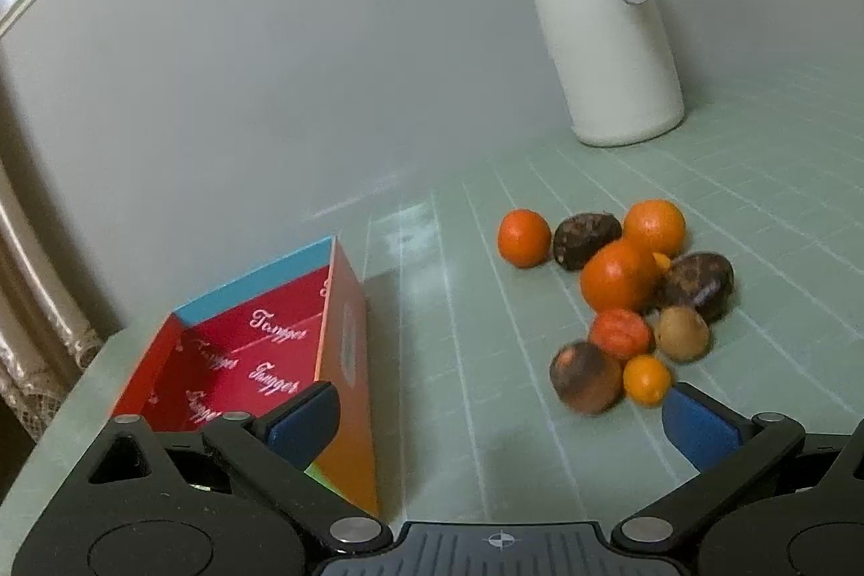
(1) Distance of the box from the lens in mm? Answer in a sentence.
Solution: The depth is 385 mm.
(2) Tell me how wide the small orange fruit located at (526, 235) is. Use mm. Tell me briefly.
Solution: Approximately 36 mm.
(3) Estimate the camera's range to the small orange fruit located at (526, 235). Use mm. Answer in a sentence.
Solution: The depth is 333 mm.
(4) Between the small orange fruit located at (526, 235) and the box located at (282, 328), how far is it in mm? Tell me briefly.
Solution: Approximately 218 mm.
